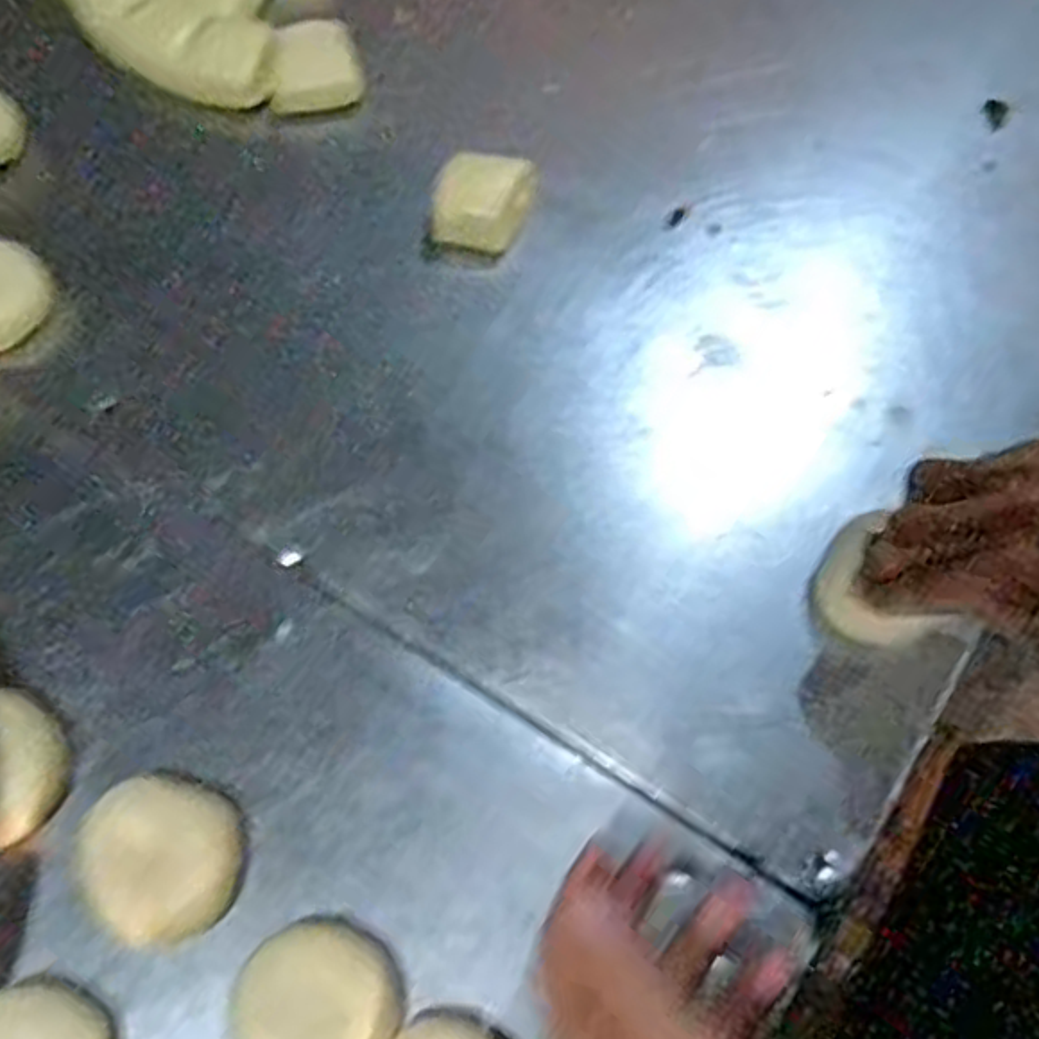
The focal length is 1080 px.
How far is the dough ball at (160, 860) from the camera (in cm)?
42.7
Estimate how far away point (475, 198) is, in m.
0.552
